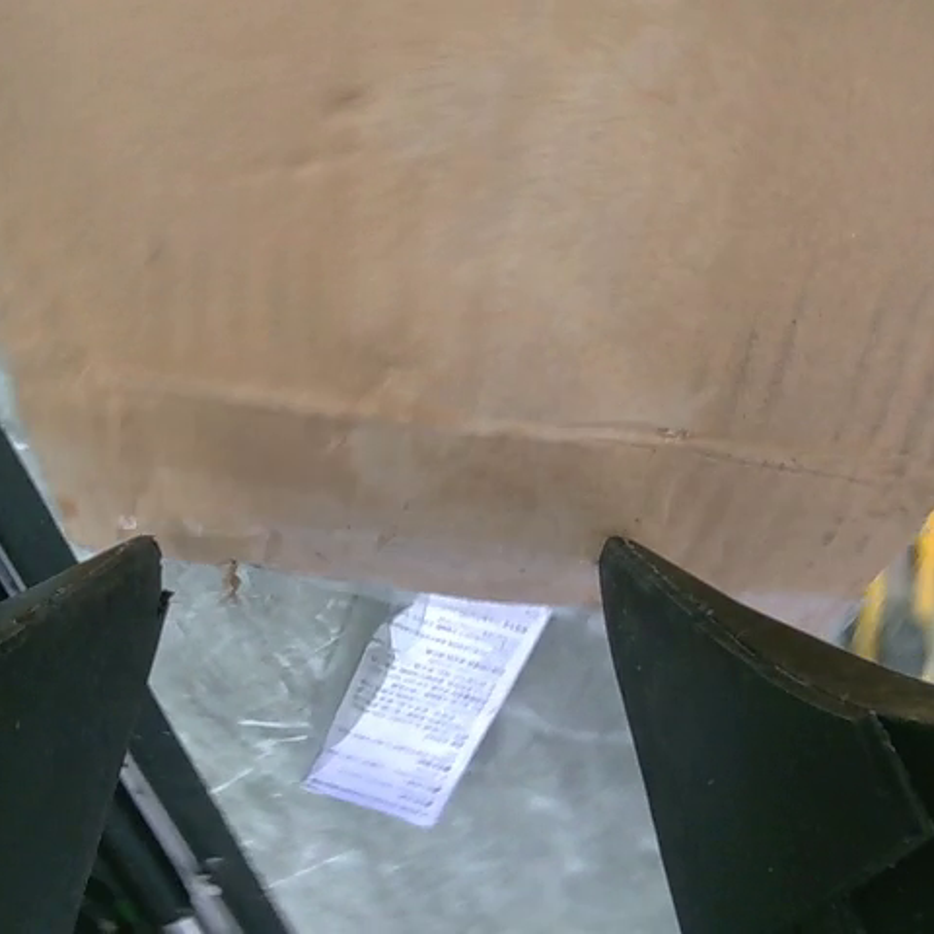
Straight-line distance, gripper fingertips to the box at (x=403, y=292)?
approximately 2.1 inches
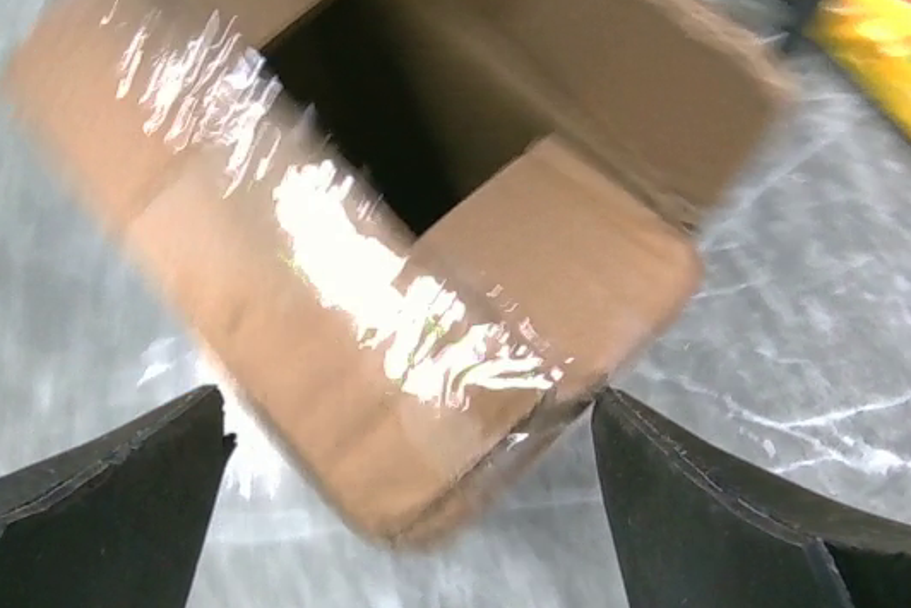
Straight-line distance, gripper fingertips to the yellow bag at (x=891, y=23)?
approximately 14.9 inches
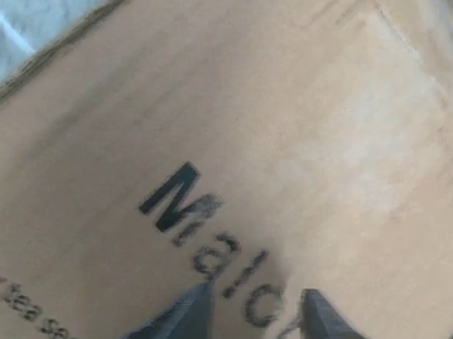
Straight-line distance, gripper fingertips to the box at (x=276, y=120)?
approximately 2.2 inches
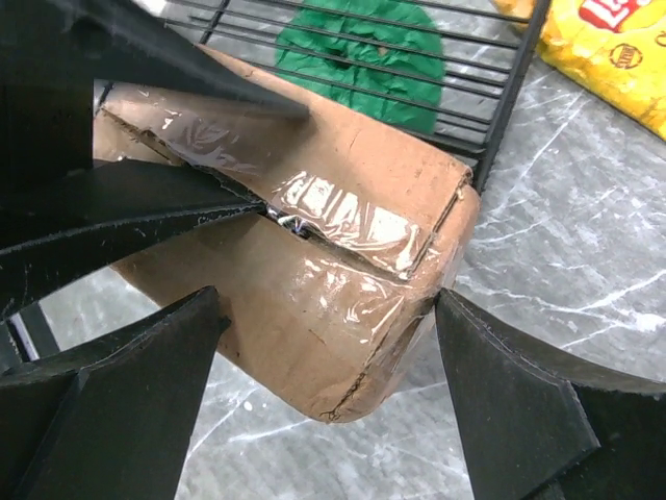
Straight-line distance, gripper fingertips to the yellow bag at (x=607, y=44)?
approximately 14.1 inches
